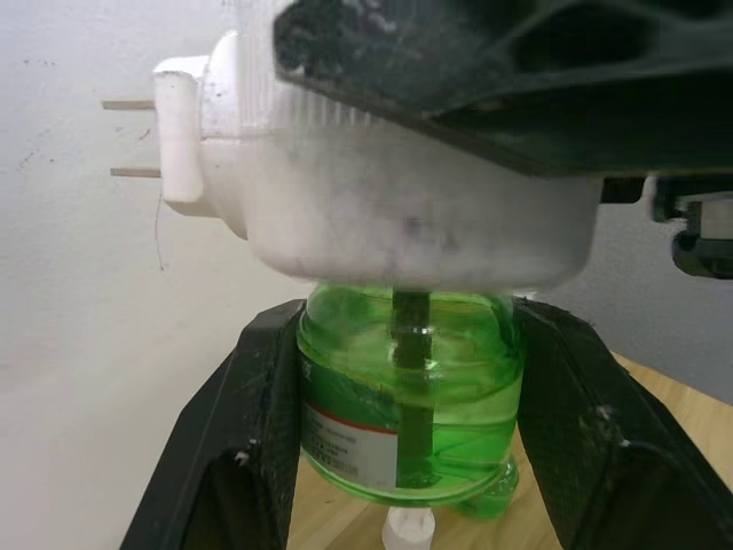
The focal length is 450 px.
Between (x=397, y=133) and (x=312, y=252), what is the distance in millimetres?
18

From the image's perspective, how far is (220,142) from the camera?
6.1cm

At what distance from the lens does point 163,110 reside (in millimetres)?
65

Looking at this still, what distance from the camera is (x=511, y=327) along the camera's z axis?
0.245 feet

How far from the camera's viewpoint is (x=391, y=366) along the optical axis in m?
0.071

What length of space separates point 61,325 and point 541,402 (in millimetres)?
183

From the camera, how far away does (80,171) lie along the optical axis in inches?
6.54

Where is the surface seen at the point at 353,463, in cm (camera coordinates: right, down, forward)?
(-0.2, 3.1, 7.3)

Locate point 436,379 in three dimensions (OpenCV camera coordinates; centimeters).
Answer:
(1.1, 1.6, 7.0)

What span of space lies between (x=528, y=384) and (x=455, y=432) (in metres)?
0.016

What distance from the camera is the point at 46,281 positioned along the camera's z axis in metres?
0.169

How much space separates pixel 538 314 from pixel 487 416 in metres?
0.020

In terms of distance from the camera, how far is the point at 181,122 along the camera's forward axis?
6.4 cm

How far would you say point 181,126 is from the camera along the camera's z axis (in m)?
0.064
